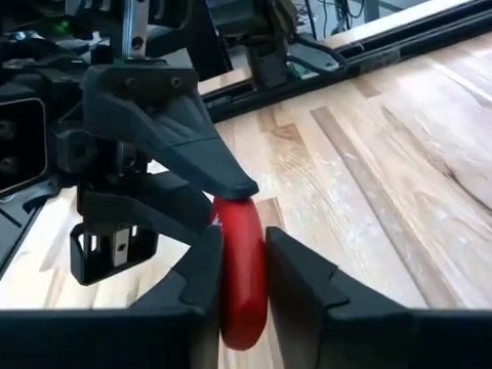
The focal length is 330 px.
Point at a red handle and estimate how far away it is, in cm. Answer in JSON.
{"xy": [244, 305], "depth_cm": 8.9}
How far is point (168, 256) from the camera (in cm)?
30.6
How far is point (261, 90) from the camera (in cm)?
46.2
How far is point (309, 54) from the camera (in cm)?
47.4
